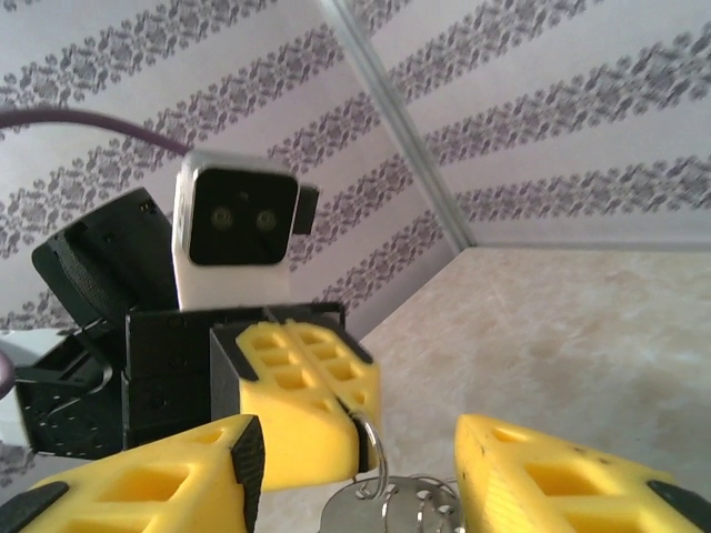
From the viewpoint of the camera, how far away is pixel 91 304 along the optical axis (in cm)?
23.0

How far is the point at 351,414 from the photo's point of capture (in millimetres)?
128

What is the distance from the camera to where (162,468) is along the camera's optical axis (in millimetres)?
70

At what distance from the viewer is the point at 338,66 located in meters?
0.809

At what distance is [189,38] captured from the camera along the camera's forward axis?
2.299ft

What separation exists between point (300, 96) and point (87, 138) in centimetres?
35.2

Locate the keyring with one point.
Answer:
[373,442]

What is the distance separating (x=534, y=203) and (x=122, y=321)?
0.672 meters

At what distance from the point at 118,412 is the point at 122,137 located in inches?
22.17

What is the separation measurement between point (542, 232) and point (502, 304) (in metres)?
0.191

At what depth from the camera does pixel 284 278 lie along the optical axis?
195 mm

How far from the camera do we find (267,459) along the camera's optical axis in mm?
126

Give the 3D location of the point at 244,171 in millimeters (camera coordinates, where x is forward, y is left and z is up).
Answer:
(167, 42, 38)

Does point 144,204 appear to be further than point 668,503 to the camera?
Yes

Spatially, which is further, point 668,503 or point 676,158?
point 676,158

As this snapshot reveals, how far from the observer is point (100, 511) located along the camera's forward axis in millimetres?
58

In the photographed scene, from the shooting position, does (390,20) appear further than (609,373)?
Yes

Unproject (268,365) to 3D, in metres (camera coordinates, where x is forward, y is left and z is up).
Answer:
(0.147, 0.029, -0.032)
